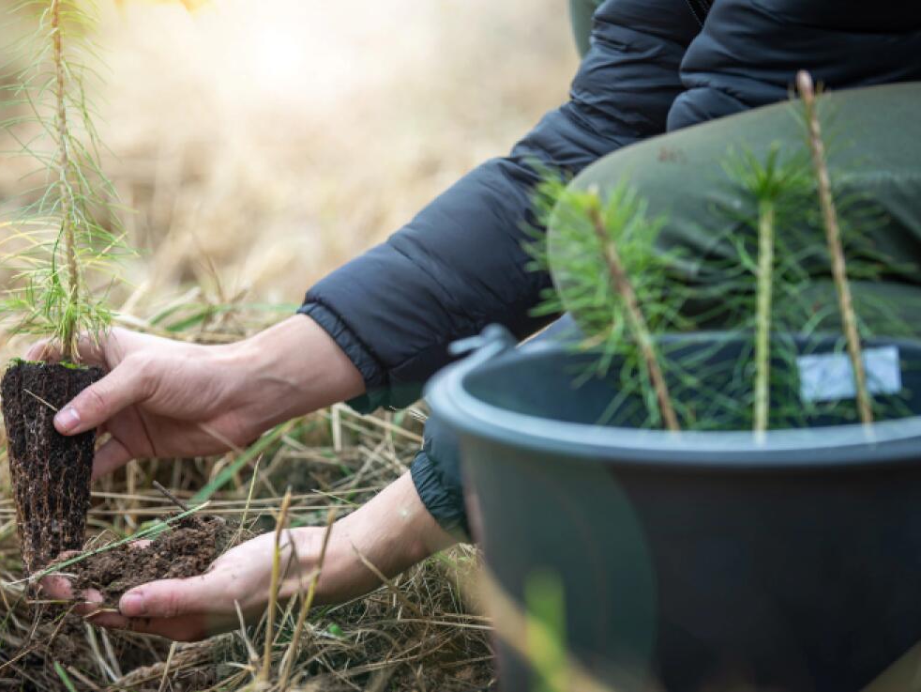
Q: How far is the point at column 790, row 13 from where the picture was taken?
A: The depth at the point at column 790, row 13 is 0.610 m.
Q: distance the dark soil plug at column 48, row 457 and the point at column 790, row 13
A: The point at column 790, row 13 lies at a distance from the dark soil plug at column 48, row 457 of about 0.433 m.
Q: What's the camera's distance to the dark soil plug at column 48, row 457?
A: Judging by eye, the dark soil plug at column 48, row 457 is 0.746 m from the camera.
